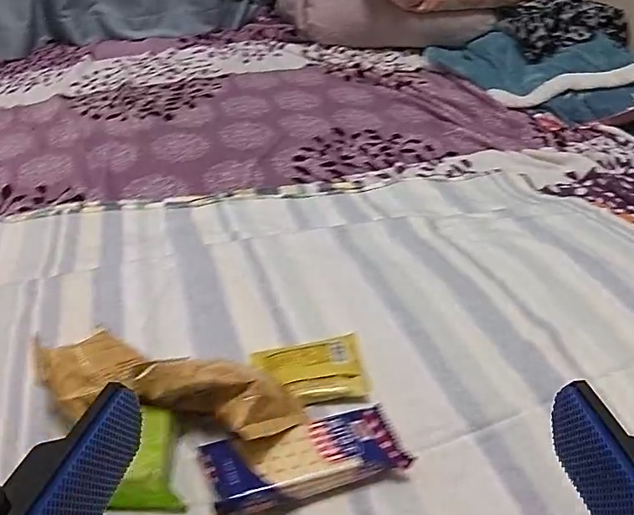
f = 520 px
How far into the scene is point x=609, y=269, counting from the camera?
Approximately 49.4 cm.
How far into the scene is point x=12, y=413, counting from the camera?
Approximately 31.5 cm.
How far into the scene is point x=241, y=492, counting from the camera?
Approximately 26.2 cm.
